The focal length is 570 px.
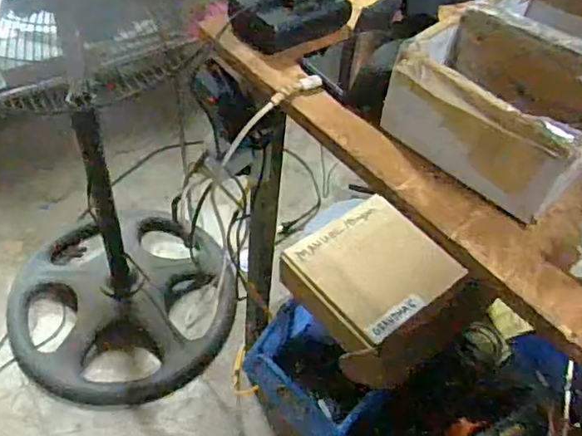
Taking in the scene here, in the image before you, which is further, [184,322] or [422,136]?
[184,322]

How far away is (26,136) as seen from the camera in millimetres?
1536

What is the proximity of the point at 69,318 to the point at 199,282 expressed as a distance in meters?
0.291

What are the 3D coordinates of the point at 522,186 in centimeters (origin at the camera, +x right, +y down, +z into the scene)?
(16.3, -2.2, 40.6)

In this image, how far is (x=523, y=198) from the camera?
1.344 feet

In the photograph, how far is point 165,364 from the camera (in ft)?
3.980

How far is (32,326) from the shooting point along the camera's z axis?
1234 millimetres

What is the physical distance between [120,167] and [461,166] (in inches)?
60.10

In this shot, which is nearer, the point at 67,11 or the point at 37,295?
the point at 37,295

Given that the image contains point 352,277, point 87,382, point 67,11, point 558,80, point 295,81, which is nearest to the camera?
point 558,80

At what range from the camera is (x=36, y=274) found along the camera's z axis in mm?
1286

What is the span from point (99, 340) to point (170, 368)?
0.530ft

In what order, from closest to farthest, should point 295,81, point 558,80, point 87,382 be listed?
1. point 558,80
2. point 295,81
3. point 87,382

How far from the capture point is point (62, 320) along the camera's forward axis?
4.063 ft

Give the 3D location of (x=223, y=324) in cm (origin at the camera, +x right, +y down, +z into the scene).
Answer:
(-14.8, 23.2, 125.2)

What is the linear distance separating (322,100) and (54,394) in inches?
37.38

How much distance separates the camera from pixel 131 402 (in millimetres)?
1185

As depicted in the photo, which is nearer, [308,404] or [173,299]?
[308,404]

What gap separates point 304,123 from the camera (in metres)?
0.491

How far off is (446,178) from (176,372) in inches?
36.35

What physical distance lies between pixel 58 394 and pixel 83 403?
0.184ft

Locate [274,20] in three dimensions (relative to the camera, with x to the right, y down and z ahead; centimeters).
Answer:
(-1.5, -18.1, 52.0)

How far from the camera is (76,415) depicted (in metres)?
1.118
